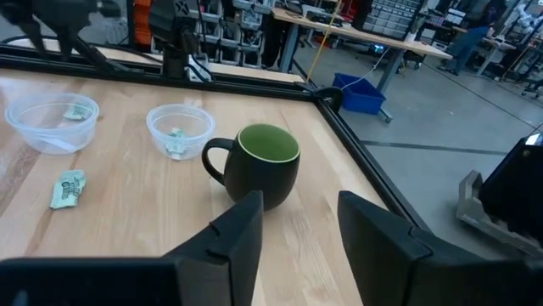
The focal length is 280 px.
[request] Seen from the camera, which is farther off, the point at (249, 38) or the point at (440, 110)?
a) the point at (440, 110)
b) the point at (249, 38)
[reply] a) the point at (440, 110)
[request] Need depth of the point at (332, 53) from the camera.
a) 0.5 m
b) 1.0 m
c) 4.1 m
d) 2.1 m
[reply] c) 4.1 m
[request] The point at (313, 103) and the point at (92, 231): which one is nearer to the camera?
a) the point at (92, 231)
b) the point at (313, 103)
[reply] a) the point at (92, 231)
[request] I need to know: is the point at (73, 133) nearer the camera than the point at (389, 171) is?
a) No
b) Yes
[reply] b) Yes
